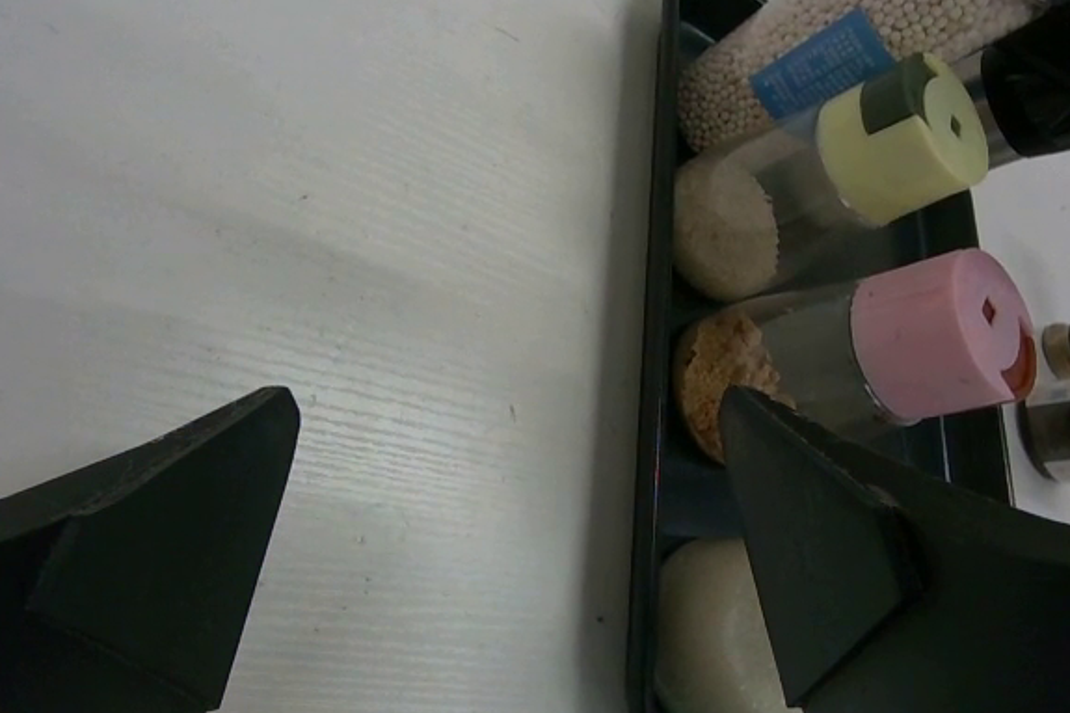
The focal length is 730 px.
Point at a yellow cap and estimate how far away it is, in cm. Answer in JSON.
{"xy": [905, 136], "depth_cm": 22.0}
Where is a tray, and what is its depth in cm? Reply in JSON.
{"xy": [650, 332], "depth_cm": 26.3}
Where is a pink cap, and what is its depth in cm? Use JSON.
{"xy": [942, 341], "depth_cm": 20.4}
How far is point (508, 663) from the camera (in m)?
0.22
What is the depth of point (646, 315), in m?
0.27
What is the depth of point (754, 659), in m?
0.21
